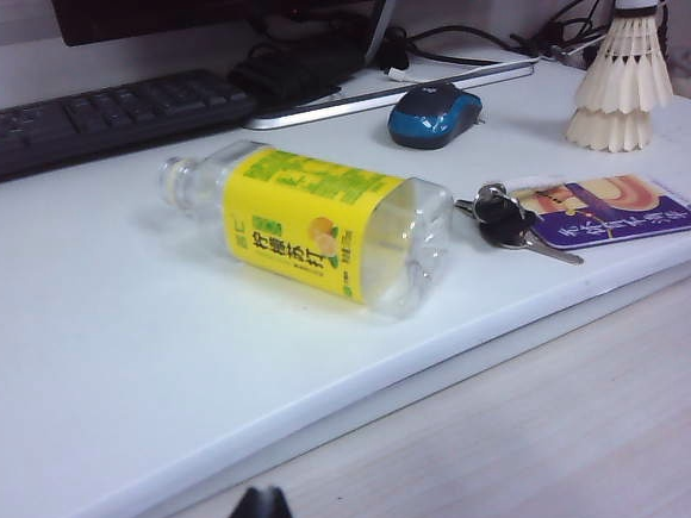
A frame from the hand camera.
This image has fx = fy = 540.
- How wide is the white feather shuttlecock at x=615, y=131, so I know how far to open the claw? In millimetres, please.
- Edge to edge, the white feather shuttlecock at x=615, y=131 spans 26 mm.
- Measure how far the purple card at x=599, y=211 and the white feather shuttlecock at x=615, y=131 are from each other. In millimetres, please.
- As the crow flies, the purple card at x=599, y=211 to the white feather shuttlecock at x=615, y=131 is 113 mm.
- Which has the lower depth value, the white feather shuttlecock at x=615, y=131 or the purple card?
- Looking at the white feather shuttlecock at x=615, y=131 and the purple card, the camera sits closer to the purple card.
